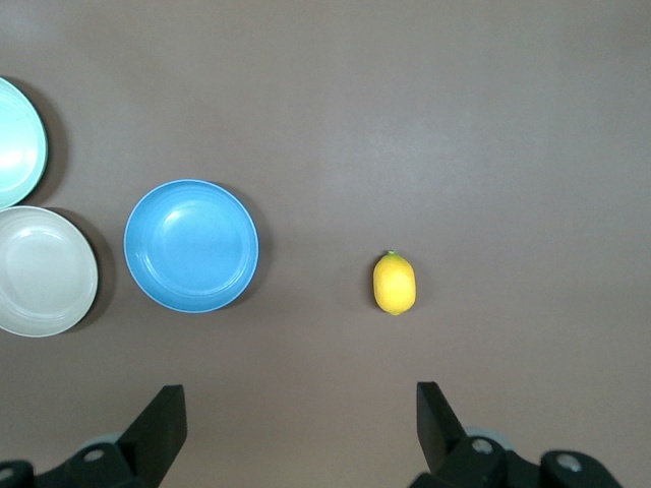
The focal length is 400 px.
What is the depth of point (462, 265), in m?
0.598
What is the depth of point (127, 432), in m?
0.116
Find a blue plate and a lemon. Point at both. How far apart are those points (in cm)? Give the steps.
Blue plate: pixel (190, 236), depth ≈ 58.7 cm
Lemon: pixel (394, 280), depth ≈ 54.0 cm
Offset across the image ≈ 30.2 cm
Depth offset = 58.7 − 54.0 = 4.7 cm
Total distance = √(offset across the image² + depth offset²) = √(30.2² + 4.7²) = 30.6 cm
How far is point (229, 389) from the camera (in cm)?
62.6
